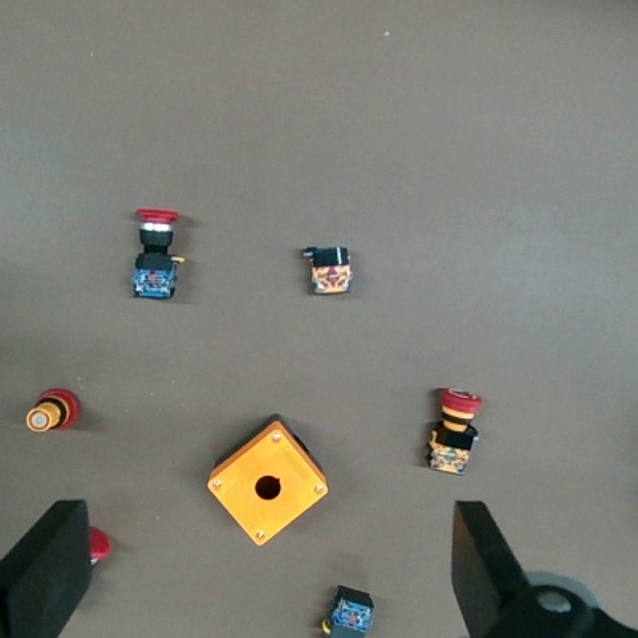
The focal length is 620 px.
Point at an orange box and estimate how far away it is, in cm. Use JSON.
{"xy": [271, 479], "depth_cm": 53.8}
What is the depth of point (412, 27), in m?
0.58
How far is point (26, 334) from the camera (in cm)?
56.7
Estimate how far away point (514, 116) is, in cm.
59.0
